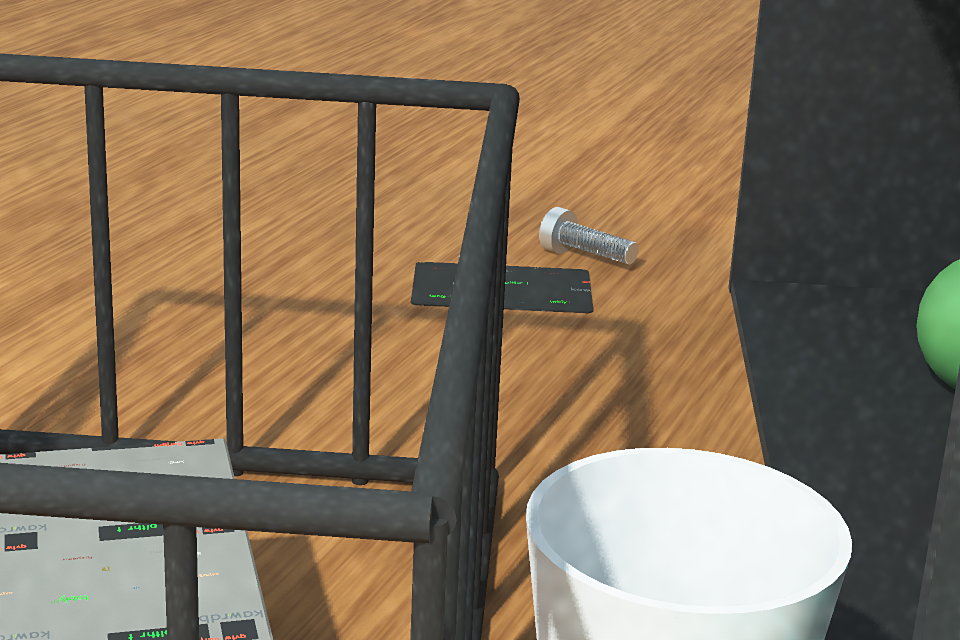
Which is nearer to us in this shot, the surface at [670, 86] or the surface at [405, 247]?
the surface at [405, 247]
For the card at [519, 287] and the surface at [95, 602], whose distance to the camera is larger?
the card at [519, 287]
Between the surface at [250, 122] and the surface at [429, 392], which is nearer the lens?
the surface at [429, 392]
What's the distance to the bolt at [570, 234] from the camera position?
85.3 centimetres
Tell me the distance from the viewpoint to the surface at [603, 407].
70.4 centimetres
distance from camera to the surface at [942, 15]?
76.7 centimetres
